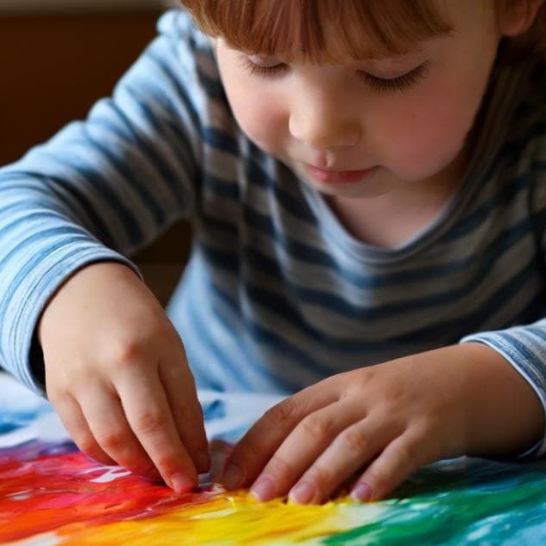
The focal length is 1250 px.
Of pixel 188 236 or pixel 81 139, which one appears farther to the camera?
pixel 188 236

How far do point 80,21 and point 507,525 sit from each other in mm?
1225

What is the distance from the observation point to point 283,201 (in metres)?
0.80

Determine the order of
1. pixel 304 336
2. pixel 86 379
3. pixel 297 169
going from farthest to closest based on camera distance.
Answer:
pixel 304 336
pixel 297 169
pixel 86 379

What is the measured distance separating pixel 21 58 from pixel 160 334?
106 centimetres

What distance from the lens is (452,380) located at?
0.56 metres

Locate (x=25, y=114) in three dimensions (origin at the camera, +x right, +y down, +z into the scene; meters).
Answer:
(-0.31, -0.20, 1.54)

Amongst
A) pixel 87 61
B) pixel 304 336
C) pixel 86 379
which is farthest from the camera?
pixel 87 61

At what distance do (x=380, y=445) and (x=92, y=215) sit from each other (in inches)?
10.9

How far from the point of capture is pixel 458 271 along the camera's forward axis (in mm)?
780

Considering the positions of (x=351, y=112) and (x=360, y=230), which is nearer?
(x=351, y=112)

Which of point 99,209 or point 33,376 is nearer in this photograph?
point 33,376

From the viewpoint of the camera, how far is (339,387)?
0.56m

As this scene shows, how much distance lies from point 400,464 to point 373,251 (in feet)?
0.88

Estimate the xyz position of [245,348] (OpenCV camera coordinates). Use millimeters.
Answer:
(-18, 51, 847)

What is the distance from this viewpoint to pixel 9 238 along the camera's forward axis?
0.65 meters

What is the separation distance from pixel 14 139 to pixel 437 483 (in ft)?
3.64

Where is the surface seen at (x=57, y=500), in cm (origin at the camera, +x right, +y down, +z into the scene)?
(-9, 9, 52)

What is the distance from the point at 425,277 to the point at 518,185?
0.27 ft

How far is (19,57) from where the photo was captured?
1542mm

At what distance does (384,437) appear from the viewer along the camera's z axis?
0.53m

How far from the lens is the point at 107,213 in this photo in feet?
2.45

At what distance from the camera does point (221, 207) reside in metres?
0.82
